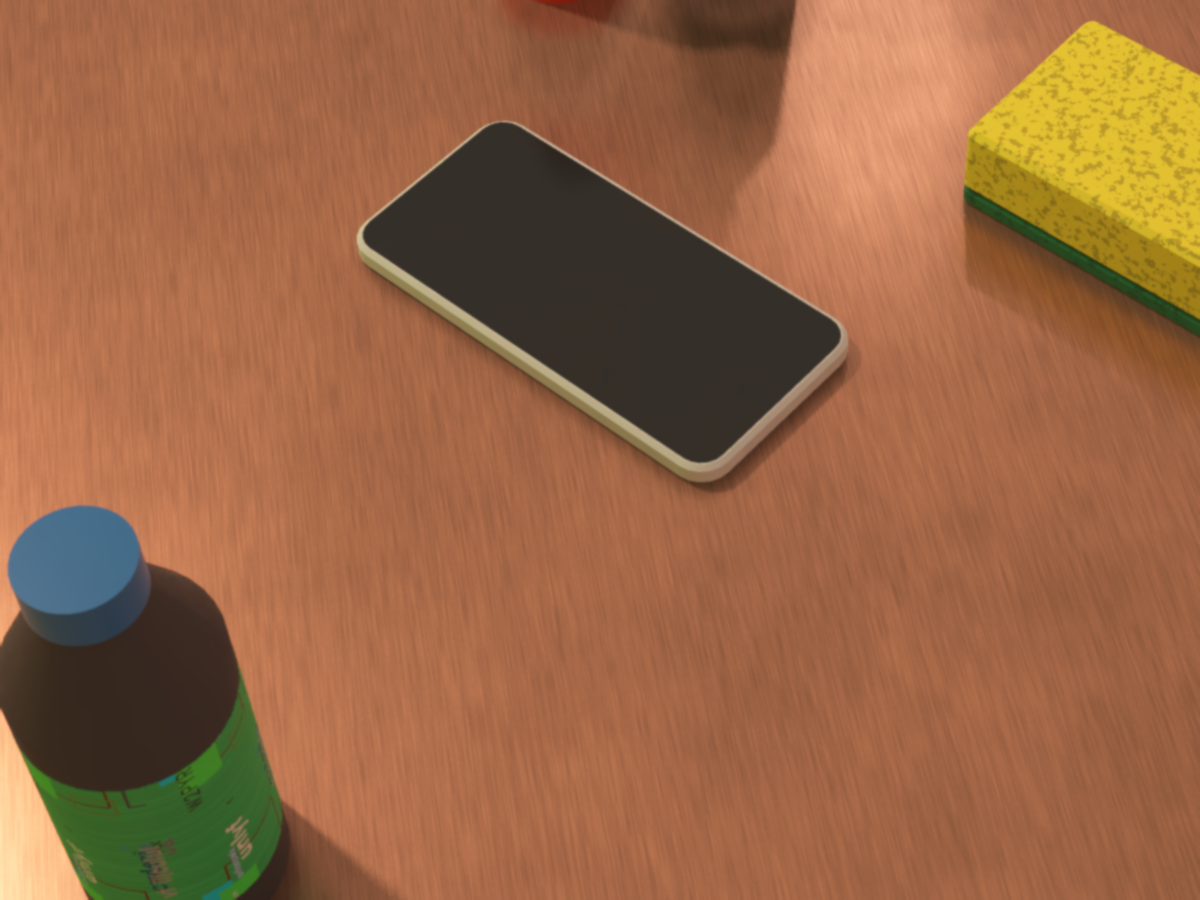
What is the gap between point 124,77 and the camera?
871mm

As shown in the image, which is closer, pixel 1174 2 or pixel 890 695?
pixel 890 695

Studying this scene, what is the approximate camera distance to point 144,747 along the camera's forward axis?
1.952 feet

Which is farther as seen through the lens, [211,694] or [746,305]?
[746,305]

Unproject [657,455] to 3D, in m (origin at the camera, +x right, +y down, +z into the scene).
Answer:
(0.017, 0.002, 0.755)

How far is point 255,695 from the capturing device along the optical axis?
717 mm

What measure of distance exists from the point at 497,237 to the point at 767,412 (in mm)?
110

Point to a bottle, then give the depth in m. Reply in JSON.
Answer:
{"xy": [136, 719], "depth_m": 0.592}

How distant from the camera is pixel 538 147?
828 millimetres

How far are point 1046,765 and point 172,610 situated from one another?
243 mm

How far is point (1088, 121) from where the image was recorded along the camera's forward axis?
31.10 inches

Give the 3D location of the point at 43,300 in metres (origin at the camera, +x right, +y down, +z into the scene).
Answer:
(-0.176, -0.047, 0.811)

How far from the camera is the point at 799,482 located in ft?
2.464

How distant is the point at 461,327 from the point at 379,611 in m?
0.105

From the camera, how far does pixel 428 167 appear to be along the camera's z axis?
837 mm

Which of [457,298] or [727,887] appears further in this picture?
[457,298]

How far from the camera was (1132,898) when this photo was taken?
26.14 inches

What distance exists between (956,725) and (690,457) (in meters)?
0.113
